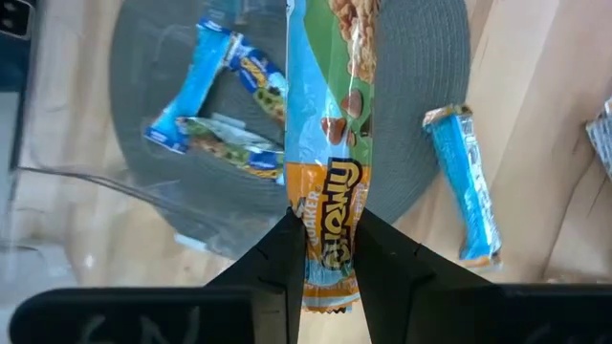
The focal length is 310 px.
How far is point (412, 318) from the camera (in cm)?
6.1
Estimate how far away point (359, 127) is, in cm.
8.7
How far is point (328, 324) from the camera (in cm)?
29.7
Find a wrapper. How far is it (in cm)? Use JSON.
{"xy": [330, 49], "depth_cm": 8.3}
